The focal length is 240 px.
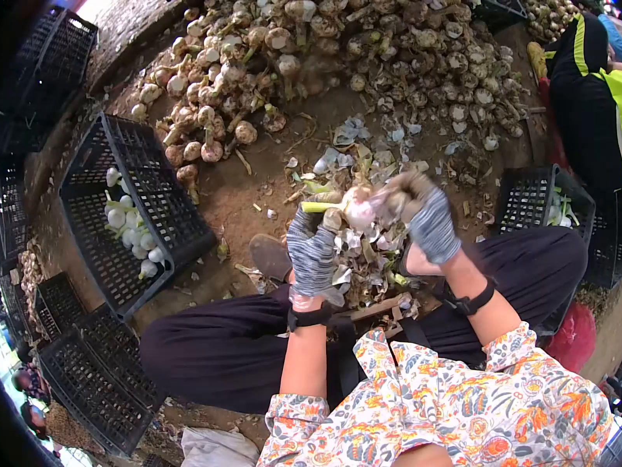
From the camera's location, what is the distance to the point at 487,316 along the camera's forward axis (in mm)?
267

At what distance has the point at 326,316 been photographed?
32.3 cm

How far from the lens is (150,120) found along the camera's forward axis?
1.932 ft

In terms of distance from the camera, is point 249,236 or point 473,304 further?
point 249,236

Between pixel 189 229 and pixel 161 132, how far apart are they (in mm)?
338

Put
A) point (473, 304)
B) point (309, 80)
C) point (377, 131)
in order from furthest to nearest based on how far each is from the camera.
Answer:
1. point (377, 131)
2. point (309, 80)
3. point (473, 304)

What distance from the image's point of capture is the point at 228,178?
0.594 metres

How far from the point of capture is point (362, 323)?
0.663 metres

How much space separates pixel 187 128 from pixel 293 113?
286 millimetres

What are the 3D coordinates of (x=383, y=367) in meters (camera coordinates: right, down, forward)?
(0.090, 0.174, 0.264)

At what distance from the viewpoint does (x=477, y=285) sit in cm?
26.8

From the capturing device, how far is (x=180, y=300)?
0.655 metres

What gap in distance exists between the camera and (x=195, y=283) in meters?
0.660

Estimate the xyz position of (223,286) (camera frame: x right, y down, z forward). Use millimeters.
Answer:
(-251, 150, 641)

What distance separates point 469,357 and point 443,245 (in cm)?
26.4

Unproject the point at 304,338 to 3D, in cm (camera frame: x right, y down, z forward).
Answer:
(-1.0, 14.3, 30.5)

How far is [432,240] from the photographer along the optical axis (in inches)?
10.21

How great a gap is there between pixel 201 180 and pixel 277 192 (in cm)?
21.9

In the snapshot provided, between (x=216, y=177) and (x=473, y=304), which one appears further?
(x=216, y=177)

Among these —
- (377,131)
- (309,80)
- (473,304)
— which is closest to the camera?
(473,304)

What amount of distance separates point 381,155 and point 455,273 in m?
0.379

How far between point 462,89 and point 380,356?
60.1 cm
